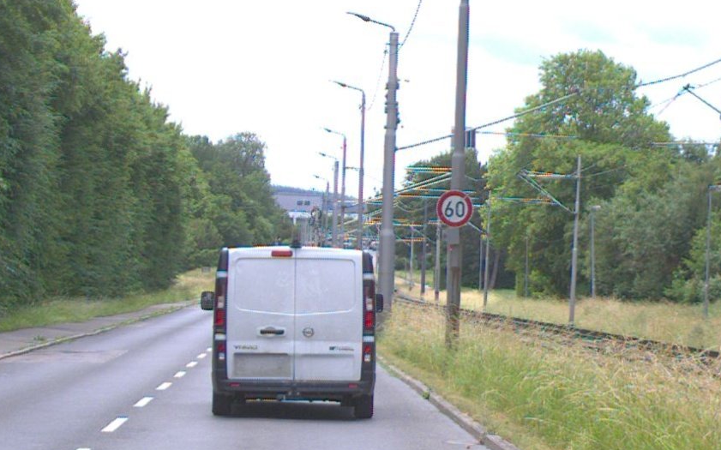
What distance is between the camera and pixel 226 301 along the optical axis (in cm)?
3598

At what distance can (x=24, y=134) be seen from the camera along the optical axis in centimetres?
7790

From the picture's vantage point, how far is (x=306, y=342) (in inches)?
1267

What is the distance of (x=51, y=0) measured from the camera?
78.1m

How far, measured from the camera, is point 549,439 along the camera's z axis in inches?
1057

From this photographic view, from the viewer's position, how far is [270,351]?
106 feet

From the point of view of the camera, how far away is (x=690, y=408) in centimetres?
1969
